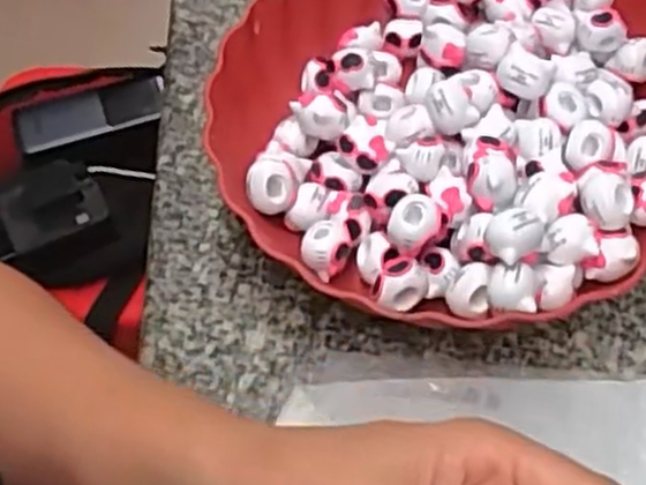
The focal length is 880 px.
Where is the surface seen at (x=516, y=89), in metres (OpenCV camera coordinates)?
(0.094, -0.073, 0.417)

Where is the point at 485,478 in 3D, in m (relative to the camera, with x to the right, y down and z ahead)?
(0.043, 0.061, 0.224)

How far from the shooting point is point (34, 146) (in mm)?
768

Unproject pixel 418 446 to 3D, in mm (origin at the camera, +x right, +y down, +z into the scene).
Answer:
(26, 54, 230)

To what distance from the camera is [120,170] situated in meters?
0.77

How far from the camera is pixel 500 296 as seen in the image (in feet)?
1.16

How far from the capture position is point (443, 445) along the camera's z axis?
0.751 ft

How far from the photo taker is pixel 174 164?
471 mm

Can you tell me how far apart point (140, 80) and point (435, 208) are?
1.557 ft

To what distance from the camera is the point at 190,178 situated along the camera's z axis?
46.6 centimetres

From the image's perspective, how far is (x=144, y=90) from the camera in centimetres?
79.3

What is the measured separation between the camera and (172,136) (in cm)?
48.3

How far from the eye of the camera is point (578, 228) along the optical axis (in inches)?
14.59
